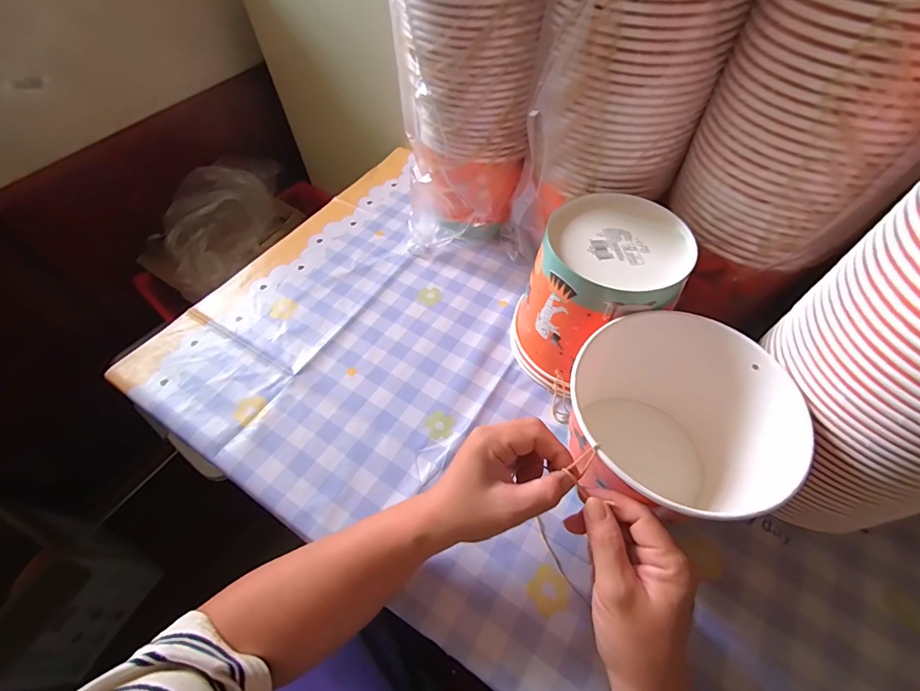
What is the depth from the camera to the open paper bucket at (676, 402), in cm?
35.1
